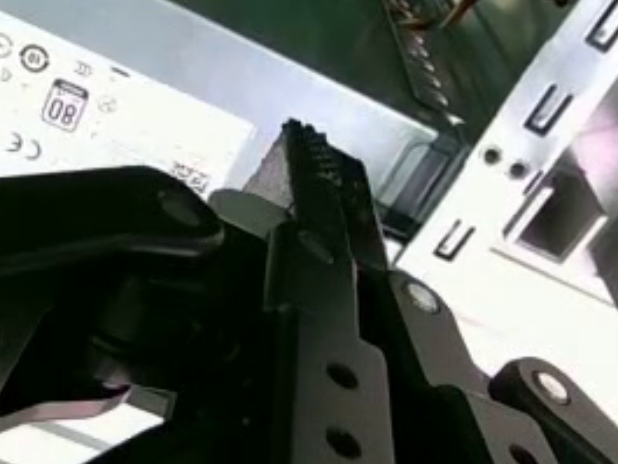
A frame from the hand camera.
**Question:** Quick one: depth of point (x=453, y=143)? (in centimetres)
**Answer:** Roughly 22.3 cm

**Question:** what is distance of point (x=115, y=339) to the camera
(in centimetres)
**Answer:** Roughly 11.1 cm

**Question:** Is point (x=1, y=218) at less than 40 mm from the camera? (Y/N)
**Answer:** N

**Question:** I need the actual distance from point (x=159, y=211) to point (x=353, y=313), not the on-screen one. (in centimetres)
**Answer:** Roughly 2.7 cm

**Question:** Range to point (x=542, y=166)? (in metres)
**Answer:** Roughly 0.212 m

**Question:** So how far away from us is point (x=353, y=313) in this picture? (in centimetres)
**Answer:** Roughly 11.0 cm

